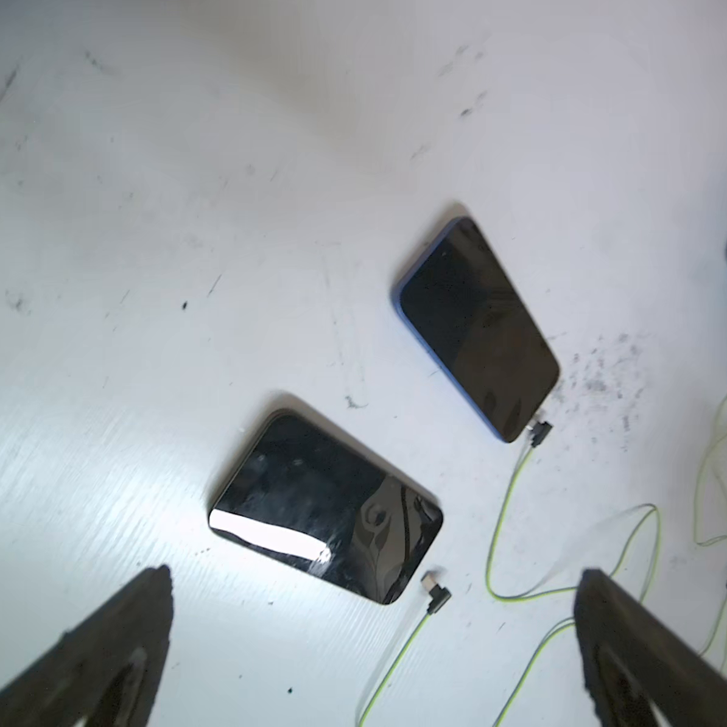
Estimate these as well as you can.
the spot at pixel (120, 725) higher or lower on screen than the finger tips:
lower
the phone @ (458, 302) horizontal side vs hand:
right
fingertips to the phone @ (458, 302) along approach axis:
0.182 metres
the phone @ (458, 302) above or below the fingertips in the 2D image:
above
